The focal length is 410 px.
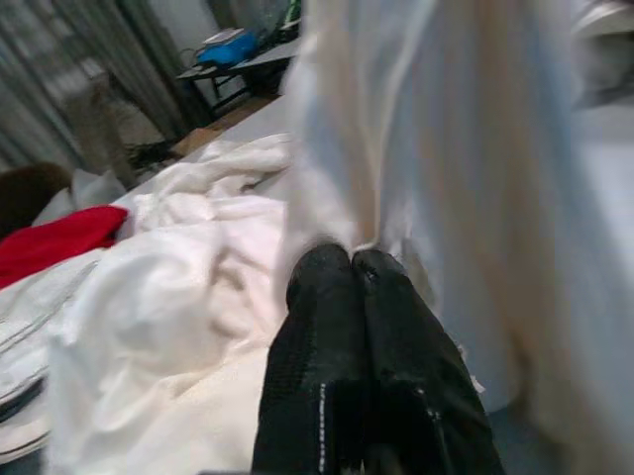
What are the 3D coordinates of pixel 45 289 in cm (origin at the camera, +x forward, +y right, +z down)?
(25.9, -17.8, 3.4)

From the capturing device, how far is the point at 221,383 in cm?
19.9

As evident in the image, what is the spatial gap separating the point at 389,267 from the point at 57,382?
195 millimetres

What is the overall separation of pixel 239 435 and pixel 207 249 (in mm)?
108

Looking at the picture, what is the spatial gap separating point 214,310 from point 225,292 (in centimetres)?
1.8

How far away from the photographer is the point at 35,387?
8.04 inches

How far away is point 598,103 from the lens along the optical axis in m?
0.319

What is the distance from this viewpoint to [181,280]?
21.4 cm

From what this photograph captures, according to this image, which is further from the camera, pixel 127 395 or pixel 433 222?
pixel 127 395

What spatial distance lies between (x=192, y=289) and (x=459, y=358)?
0.171 m

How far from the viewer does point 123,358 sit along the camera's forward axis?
20.0 centimetres

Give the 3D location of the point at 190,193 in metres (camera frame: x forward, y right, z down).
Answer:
(0.442, -0.142, -0.048)

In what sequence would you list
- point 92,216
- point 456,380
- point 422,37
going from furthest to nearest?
point 92,216 → point 422,37 → point 456,380

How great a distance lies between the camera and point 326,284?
0.075 m

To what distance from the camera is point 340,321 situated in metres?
0.065

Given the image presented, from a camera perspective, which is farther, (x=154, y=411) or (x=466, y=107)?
(x=154, y=411)

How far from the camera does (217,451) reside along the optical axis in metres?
0.167

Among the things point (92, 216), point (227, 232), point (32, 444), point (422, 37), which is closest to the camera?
point (422, 37)

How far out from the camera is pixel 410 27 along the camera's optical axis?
0.092m

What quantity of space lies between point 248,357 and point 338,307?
0.503 feet

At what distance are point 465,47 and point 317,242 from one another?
0.059 metres

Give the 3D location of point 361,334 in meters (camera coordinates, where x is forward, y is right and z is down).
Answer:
(0.066, 0.007, 0.016)

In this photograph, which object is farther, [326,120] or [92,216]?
[92,216]
